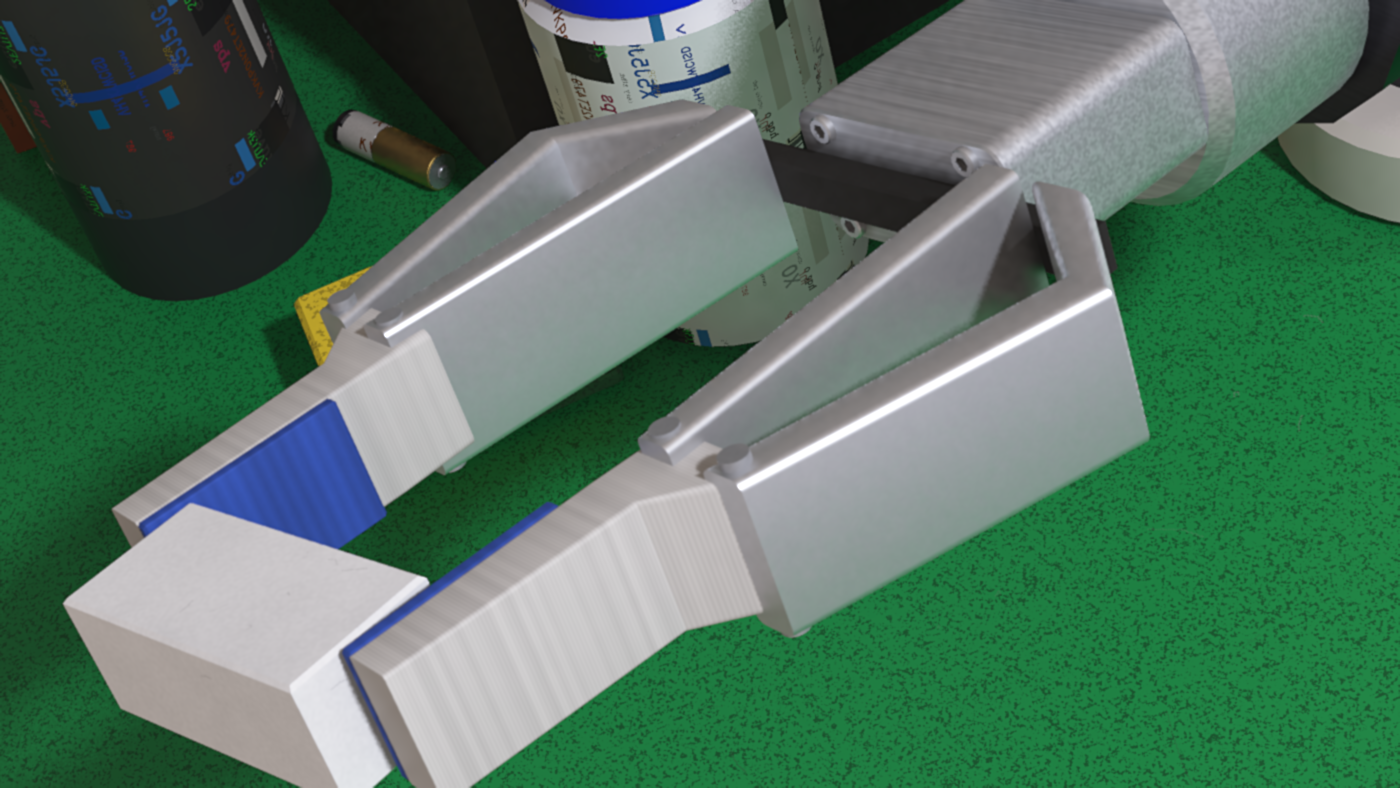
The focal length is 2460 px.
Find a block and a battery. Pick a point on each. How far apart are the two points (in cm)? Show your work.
Block: pixel (245, 643), depth: about 32.5 cm
Battery: pixel (394, 149), depth: about 86.9 cm
Offset across the image: about 12.8 cm
Depth offset = 86.9 - 32.5 = 54.4 cm
Straight-line distance = sqrt(offset across the image^2 + depth offset^2) = sqrt(12.8^2 + 54.4^2) = 55.9 cm
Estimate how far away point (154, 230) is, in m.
0.833
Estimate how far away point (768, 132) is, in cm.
72.4
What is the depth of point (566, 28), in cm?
69.9
